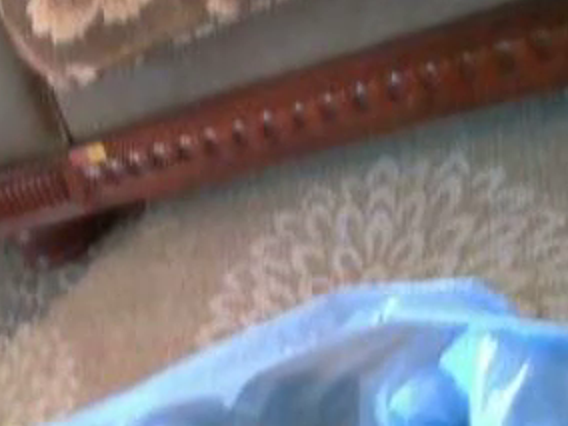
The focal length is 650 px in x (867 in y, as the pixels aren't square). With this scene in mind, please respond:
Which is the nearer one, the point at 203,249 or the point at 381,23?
the point at 381,23

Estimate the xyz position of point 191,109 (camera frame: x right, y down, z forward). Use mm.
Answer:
(-125, -101, 861)

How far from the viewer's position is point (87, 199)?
0.936m

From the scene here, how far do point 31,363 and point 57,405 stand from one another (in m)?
0.107

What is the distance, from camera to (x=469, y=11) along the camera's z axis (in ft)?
2.472

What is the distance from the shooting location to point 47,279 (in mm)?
1041

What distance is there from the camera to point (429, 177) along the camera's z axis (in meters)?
0.877

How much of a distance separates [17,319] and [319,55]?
1.872 ft

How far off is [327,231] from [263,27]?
221mm

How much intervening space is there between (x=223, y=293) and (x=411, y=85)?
1.008 ft

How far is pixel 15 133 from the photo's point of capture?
91.1 cm

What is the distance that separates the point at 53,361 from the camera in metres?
0.901

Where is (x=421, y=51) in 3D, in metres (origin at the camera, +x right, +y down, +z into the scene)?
(0.151, -0.135, 0.773)

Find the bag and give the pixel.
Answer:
(361, 403)

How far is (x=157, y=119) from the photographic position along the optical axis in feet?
2.879

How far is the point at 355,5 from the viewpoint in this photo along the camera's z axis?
762 millimetres
